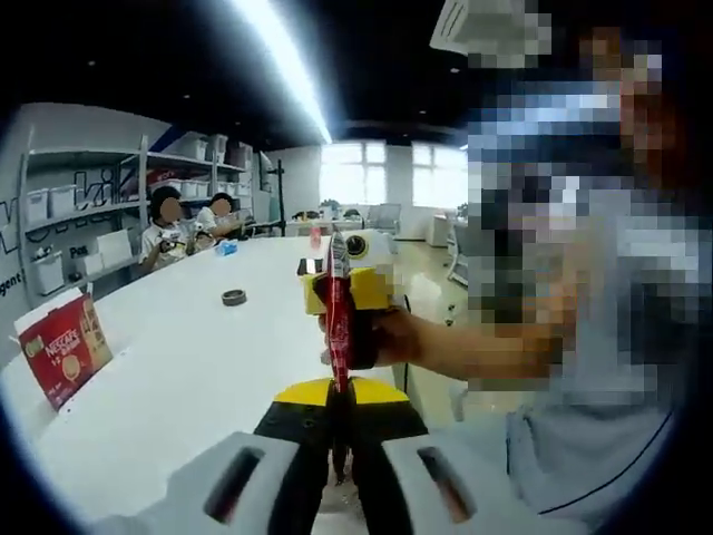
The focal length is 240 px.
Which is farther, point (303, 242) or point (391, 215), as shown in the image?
point (391, 215)

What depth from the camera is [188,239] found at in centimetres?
138.6

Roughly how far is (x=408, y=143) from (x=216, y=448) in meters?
5.356

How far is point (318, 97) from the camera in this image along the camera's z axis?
2824 mm

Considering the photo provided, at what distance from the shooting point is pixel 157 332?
458 mm

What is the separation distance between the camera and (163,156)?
6.107 feet

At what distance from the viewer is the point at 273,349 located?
1.478 feet

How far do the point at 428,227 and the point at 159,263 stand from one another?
483.6cm

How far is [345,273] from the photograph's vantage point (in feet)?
0.444

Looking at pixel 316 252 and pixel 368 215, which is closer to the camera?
pixel 316 252

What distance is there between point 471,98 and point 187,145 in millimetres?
4231

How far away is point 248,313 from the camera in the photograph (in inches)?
23.80

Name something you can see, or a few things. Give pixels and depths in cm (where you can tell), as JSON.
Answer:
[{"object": "white table", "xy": [189, 379], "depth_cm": 32.9}, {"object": "dark tape roll", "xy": [233, 297], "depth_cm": 65.4}, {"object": "red coffee stick pouch", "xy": [338, 307], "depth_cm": 12.6}, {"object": "red Nescafe box", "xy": [64, 348]}]

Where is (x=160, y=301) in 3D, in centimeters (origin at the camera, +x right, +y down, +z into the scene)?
(-67.2, 11.3, 64.5)

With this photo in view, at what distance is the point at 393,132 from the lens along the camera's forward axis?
4.242 metres

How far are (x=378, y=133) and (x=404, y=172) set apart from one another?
40.59 inches

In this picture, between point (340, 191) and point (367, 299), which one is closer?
point (367, 299)

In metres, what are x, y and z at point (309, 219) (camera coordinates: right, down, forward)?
(-0.625, -0.820, 3.698)
